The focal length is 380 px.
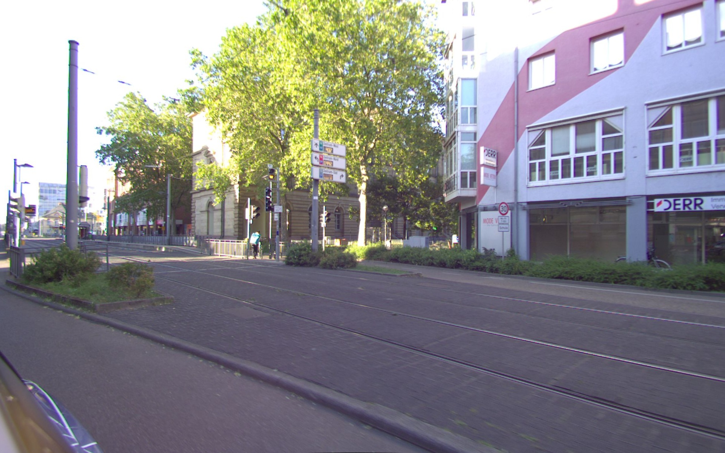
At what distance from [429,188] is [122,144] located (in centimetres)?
3934

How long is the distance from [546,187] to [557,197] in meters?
0.68

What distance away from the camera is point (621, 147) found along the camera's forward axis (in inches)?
572

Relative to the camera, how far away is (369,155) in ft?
84.3

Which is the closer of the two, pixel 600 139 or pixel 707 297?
pixel 707 297

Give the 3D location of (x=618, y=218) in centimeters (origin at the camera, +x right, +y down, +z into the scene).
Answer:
(1641, -39, 2360)

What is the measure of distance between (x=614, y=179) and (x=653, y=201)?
9.72 feet

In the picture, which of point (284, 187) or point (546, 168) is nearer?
point (546, 168)

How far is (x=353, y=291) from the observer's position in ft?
33.6

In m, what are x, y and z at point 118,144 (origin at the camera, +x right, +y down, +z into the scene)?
(-29.74, -9.81, 47.05)

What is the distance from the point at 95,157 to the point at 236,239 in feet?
79.7

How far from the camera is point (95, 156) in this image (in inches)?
1840

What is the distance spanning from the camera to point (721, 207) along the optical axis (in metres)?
12.5

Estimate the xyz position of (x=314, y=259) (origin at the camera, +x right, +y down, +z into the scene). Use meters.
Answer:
(-1.72, 1.37, 15.35)

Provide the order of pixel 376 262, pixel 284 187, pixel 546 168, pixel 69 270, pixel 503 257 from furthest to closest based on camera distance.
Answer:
pixel 284 187 → pixel 376 262 → pixel 503 257 → pixel 546 168 → pixel 69 270

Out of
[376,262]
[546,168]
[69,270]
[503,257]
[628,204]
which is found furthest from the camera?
[376,262]

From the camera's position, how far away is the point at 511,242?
1750 cm

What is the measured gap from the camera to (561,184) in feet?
52.7

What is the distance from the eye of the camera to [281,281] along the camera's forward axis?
1256 cm

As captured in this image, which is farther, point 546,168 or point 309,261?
point 546,168

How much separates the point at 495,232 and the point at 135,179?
54167 mm

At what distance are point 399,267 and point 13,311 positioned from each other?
16.2 m

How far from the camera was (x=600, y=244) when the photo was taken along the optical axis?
18.4m
